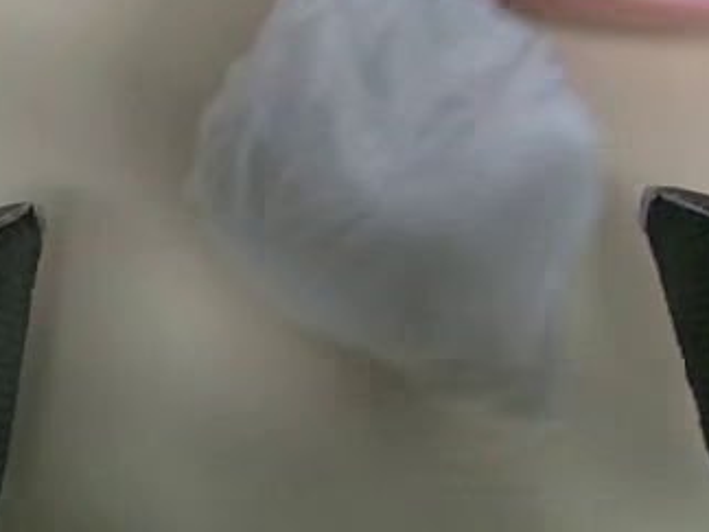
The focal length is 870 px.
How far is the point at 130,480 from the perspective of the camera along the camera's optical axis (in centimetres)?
10.3

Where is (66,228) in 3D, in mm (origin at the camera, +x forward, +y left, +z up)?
(113, 39, 5)

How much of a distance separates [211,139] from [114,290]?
0.025 m

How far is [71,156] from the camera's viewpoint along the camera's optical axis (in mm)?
117

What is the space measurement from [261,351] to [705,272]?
5.3 centimetres

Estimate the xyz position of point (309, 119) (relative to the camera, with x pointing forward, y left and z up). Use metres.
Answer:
(0.099, 0.005, 0.017)

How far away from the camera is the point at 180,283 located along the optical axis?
114 mm

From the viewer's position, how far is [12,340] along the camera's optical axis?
0.086 meters

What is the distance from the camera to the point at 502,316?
0.328ft

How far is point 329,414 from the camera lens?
4.40 inches

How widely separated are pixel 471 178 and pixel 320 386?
0.110 ft

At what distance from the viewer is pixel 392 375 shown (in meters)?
0.115

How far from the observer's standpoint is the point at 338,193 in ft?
0.322

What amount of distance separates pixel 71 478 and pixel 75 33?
65 mm

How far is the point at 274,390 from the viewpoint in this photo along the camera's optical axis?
0.366 feet

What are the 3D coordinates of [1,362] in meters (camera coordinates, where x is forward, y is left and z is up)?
(0.082, 0.035, -0.010)

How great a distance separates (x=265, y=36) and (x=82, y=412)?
52 mm

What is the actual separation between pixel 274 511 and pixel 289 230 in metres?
0.034
